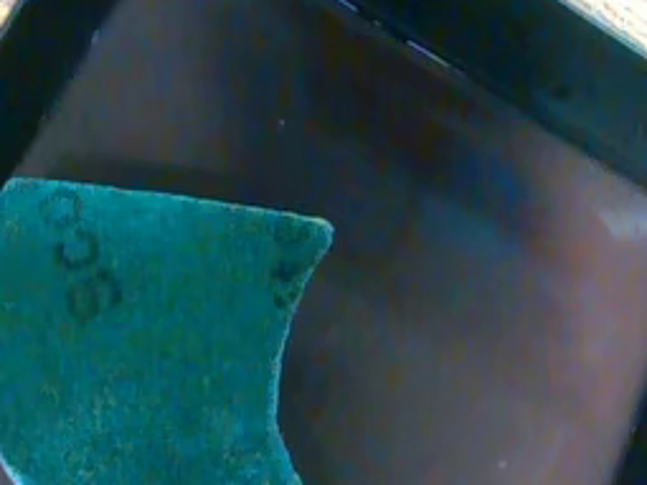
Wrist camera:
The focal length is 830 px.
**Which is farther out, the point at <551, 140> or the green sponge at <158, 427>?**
The point at <551, 140>.

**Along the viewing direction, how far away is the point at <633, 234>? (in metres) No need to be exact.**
Roughly 0.23 metres.

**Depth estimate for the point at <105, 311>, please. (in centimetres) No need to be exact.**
Roughly 16 centimetres.

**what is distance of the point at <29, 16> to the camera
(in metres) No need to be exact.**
Roughly 0.16 metres.

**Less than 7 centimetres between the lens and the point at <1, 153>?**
No.

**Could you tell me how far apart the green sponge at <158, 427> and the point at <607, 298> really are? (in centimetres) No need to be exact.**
Roughly 13 centimetres.

